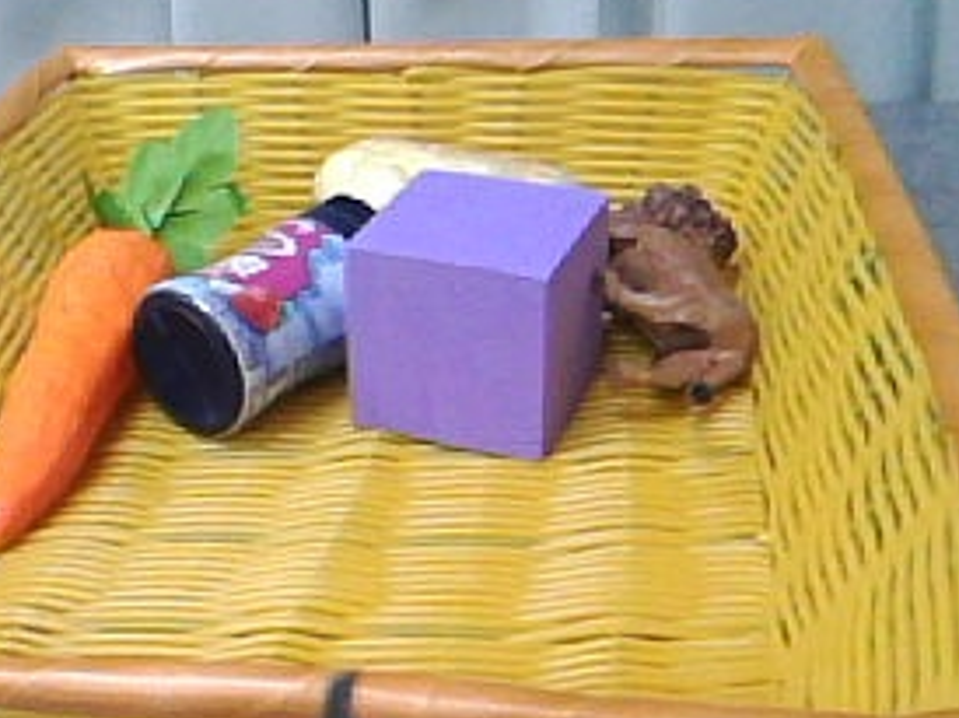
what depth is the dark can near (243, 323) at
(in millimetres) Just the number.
492
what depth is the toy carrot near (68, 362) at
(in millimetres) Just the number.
498
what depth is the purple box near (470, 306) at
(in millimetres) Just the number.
472
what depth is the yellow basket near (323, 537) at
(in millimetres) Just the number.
459
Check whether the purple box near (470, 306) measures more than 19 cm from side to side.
nope
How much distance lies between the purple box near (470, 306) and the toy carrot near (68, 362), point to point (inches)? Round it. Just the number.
5
